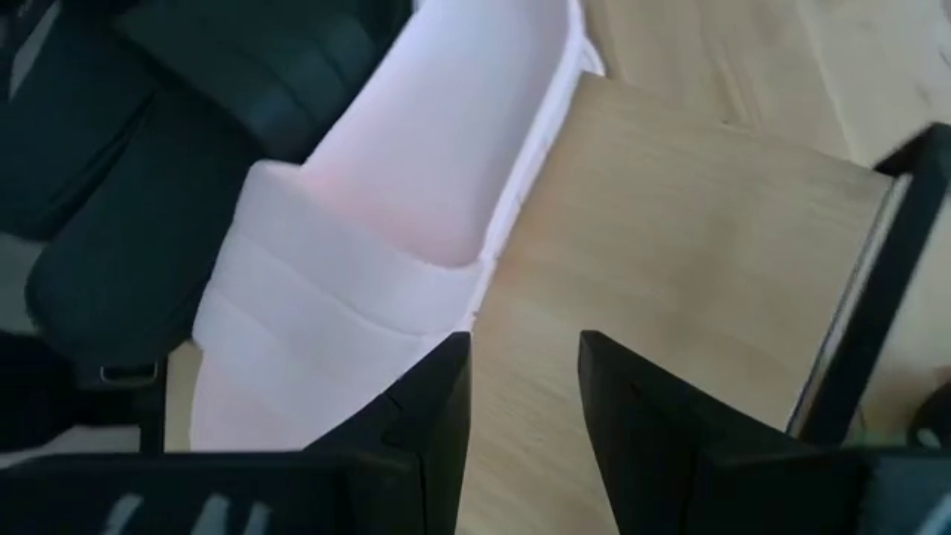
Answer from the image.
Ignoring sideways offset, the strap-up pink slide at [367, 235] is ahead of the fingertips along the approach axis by 0.047 metres.
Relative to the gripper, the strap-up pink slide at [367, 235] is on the left.
